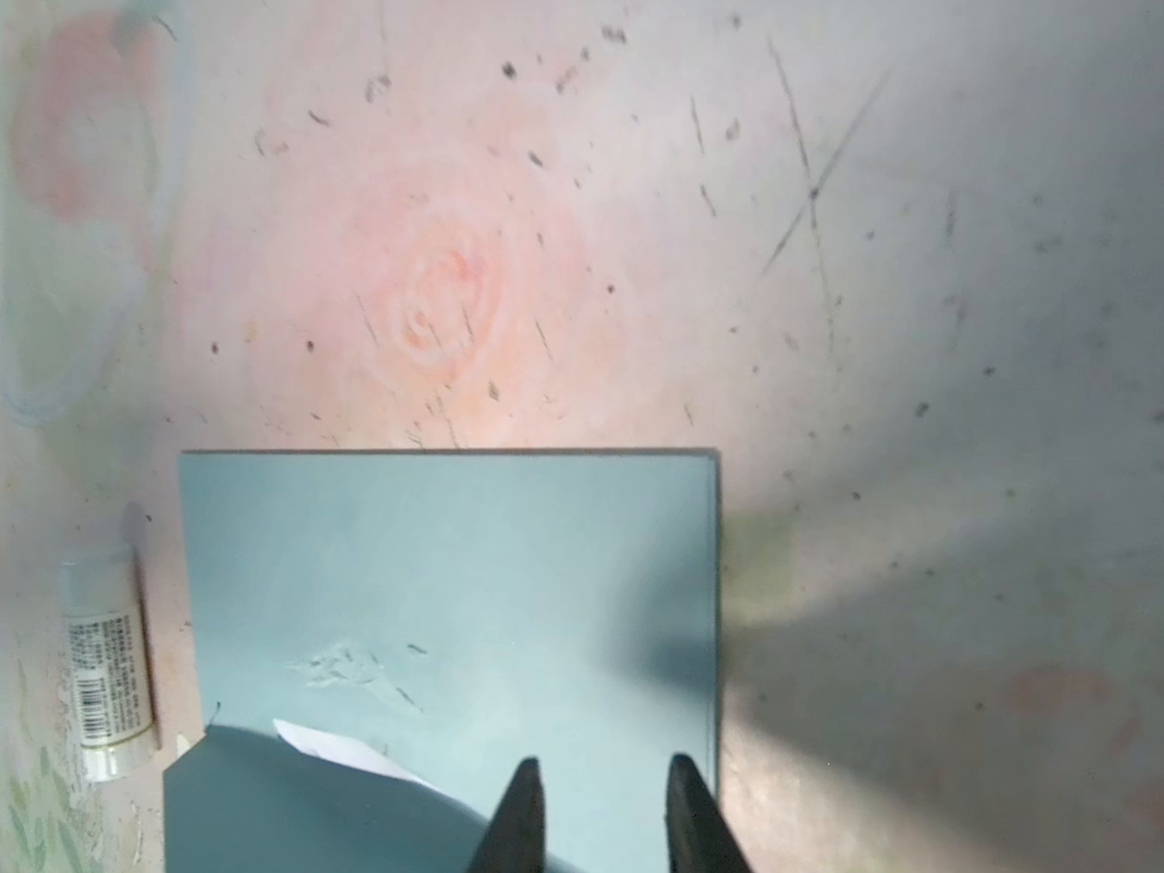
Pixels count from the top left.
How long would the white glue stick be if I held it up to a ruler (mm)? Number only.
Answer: 95
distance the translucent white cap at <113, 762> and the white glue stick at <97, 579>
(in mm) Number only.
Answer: 78
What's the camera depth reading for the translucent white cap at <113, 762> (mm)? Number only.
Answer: 237
